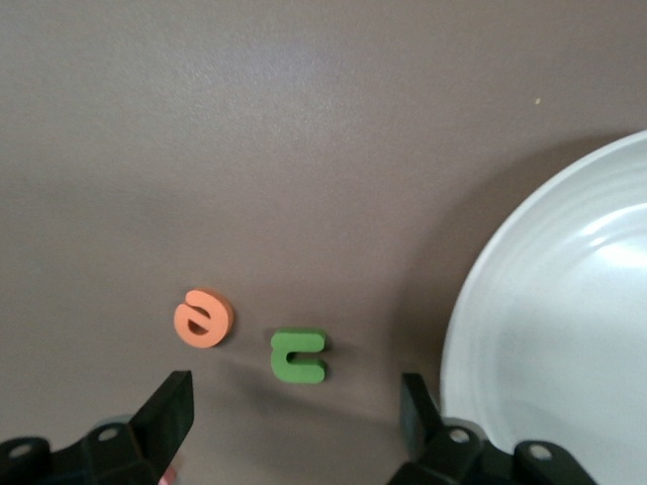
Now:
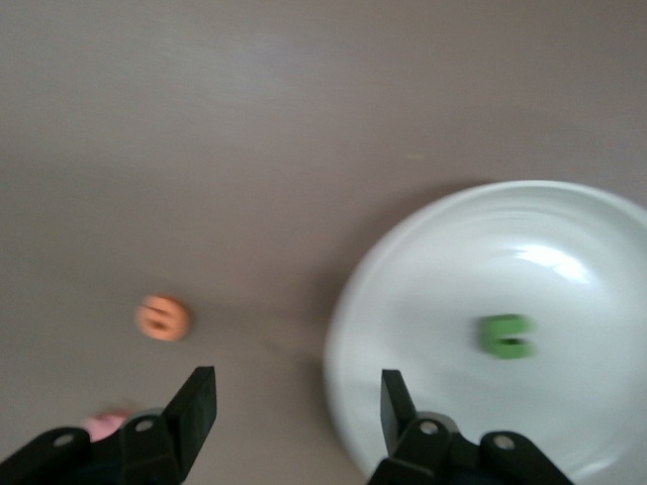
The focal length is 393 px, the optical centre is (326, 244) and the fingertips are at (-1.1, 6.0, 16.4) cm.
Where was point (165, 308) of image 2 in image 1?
[203, 305]
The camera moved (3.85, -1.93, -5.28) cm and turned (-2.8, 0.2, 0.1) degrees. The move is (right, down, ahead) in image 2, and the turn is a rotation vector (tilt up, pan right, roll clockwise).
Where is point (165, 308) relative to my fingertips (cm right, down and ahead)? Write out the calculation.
Match in image 1: (203, 305)
Lens distortion: small
Corrected for the turn = (203, 305) rotated by (2.8, -0.2, -0.1) degrees = (202, 286)
Parallax in x = 202 - 165 = 37 px
Pixels from centre = 202 - 326 = -124 px
Depth = (focal length * move right - pixels from centre * move ahead) / parallax = (393 * 3.85 - (-124) * (-5.28)) / 37 = (1513.05 - 654.72) / 37 = 858.33 / 37 = 23.2 cm
Right of the camera = (x - centre x) * depth / focal length = (165 - 326) * 23.2 / 393 = -9.5 cm
Down from the camera = (y - centre y) * depth / focal length = (308 - 244) * 23.2 / 393 = 3.8 cm
Offset = (right, down, depth) - fingertips = (-9.5, 3.8, 23.2) - (-1.1, 6.0, 16.4) = (-8.4, -2.2, 6.8) cm
Is that point where the fingertips would close? no
